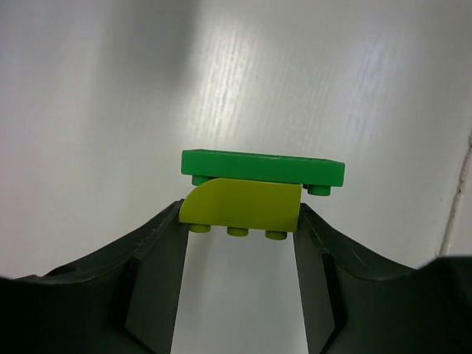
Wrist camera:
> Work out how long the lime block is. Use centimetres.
4.5 centimeters
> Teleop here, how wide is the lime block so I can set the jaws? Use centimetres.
2.3 centimeters
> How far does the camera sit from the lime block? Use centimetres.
12.4 centimeters
